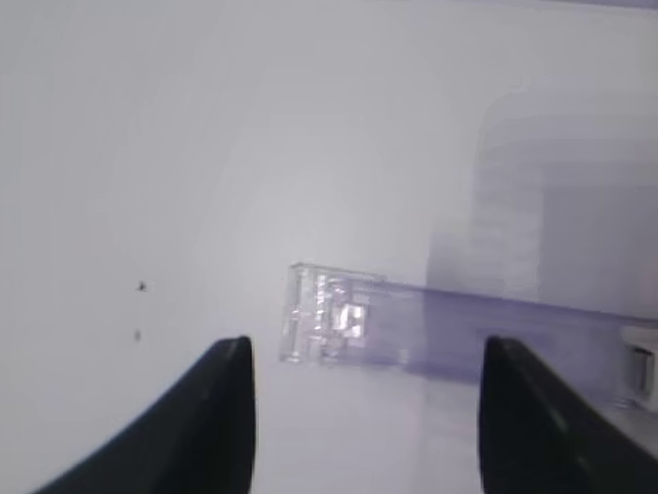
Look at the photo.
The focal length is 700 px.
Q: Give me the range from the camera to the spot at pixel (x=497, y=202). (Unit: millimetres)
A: Maybe 267 mm.
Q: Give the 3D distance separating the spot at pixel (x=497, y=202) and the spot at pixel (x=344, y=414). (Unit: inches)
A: That's roughly 4.0 in.
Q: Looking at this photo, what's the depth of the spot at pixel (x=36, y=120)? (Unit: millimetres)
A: Approximately 296 mm.
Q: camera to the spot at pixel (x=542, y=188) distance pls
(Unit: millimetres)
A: It's about 264 mm away.
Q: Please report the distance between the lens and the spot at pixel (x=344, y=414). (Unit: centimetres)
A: Approximately 28.0 cm.
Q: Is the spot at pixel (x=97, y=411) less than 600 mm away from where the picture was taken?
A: Yes.
